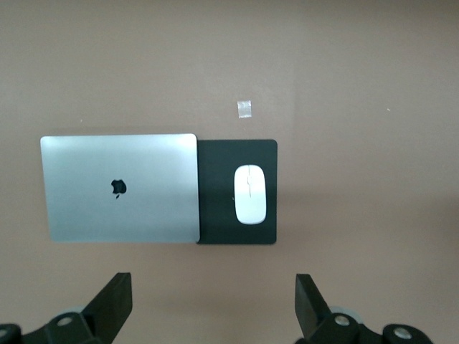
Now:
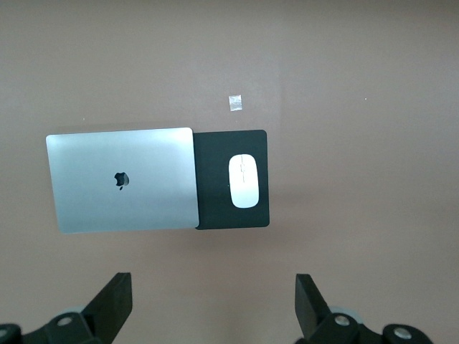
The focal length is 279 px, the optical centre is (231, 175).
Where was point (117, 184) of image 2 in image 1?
[114, 192]
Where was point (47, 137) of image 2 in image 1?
[42, 138]
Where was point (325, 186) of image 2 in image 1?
[339, 204]
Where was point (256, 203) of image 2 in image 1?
[263, 219]
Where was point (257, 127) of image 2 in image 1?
[267, 136]
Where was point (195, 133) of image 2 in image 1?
[199, 140]
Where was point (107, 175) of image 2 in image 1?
[104, 182]
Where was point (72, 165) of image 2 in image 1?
[67, 169]
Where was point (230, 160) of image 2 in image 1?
[236, 170]
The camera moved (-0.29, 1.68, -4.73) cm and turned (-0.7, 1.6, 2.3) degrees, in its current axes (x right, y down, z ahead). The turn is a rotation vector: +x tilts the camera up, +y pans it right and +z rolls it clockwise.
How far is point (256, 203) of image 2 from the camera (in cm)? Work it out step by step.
Match in image 1: (263, 219)
Lens distortion: small
With the camera's turn undone = (263, 219) rotated by (0.7, -1.6, -2.3) degrees = (257, 214)
Shift in y = 214 - 203 = 11 px
Pixels from centre = 214 - 175 = 39 px
Depth = (focal length × move down - pixels from centre × move ahead) / shift = (279 × 1.68 - 39 × (-4.73)) / 11 = (468.72 - (-184.47)) / 11 = 653.19 / 11 = 59.4 cm
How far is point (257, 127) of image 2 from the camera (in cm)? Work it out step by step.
Match in image 1: (267, 136)
Lens distortion: small
With the camera's turn undone = (267, 136) rotated by (0.7, -1.6, -2.3) degrees = (258, 131)
Shift in y = 131 - 127 = 4 px, too small to triangulate
Estimated depth ≈ 57.0 cm
